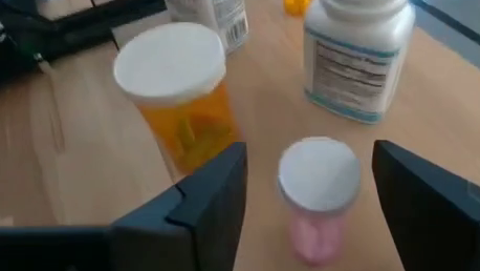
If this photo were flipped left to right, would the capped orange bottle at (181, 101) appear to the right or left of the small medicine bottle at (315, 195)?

right

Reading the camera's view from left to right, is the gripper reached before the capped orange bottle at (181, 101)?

no

